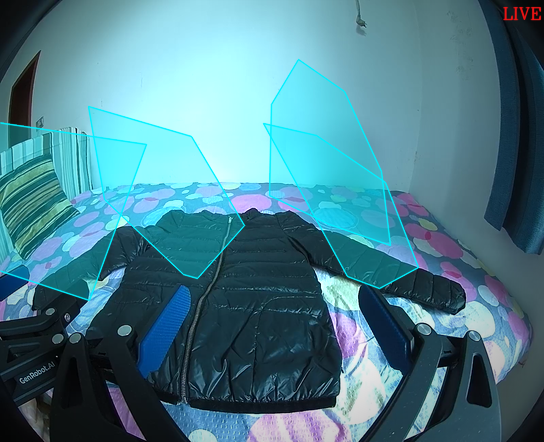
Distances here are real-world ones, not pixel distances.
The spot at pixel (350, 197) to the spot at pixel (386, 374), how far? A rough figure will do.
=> 730 mm
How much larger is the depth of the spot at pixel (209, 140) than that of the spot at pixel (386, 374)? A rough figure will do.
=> 647 mm
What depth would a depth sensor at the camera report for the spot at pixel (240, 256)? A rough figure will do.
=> 454 mm
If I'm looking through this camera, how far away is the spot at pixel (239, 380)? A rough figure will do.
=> 197 mm
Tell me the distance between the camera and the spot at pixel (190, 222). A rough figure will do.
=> 563 mm
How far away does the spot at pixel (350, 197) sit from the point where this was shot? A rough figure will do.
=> 843 mm
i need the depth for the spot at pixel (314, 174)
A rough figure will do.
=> 948 mm
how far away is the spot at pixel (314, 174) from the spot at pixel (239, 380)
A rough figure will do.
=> 895 mm
